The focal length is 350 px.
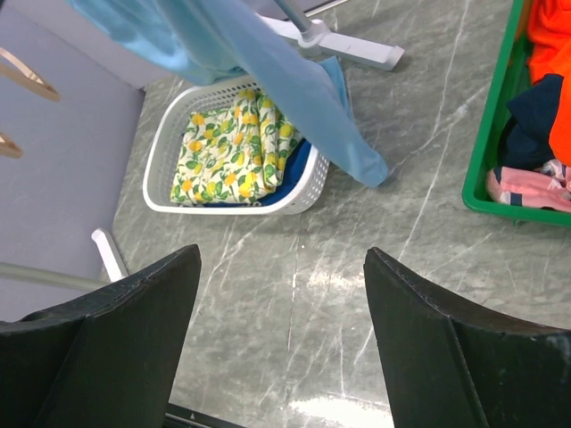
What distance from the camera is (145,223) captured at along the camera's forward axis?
0.742 m

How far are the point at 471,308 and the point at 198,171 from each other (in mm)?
551

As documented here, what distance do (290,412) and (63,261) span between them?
587 mm

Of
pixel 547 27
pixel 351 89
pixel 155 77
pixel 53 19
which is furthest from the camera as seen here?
pixel 155 77

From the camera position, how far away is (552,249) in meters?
0.362

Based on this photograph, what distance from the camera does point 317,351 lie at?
0.462 m

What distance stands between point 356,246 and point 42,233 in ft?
2.123

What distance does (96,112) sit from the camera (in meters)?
0.834

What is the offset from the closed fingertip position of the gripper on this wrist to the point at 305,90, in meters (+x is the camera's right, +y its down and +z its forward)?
(0.019, -0.141, 0.202)

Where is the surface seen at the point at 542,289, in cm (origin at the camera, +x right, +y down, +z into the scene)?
(25.8, 7.9, 35.7)

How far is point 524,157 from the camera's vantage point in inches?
14.13

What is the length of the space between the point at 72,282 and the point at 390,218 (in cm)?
53.3

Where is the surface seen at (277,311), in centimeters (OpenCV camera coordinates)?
(-2.1, 14.5, 51.1)

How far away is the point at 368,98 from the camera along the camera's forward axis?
0.540m

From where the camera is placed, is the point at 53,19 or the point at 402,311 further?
the point at 53,19

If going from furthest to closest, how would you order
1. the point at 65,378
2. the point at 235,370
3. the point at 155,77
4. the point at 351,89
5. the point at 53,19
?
the point at 155,77 > the point at 53,19 > the point at 351,89 > the point at 235,370 > the point at 65,378

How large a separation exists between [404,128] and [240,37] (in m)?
0.281

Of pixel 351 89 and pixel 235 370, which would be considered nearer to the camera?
pixel 235 370

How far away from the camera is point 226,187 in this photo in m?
0.534

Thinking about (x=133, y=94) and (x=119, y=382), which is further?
(x=133, y=94)

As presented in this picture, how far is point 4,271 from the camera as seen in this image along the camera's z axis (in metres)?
0.506

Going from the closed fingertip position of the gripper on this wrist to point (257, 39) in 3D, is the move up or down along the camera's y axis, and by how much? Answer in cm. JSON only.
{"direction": "up", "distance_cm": 17.1}

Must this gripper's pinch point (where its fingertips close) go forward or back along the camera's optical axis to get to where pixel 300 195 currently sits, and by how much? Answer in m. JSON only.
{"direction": "forward", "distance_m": 0.309}

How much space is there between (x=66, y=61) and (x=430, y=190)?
0.826 m

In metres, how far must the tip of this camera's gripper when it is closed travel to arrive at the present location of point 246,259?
0.430

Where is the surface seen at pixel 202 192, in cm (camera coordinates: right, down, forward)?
(-14.6, -3.2, 56.6)

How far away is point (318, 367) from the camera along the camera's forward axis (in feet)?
1.493
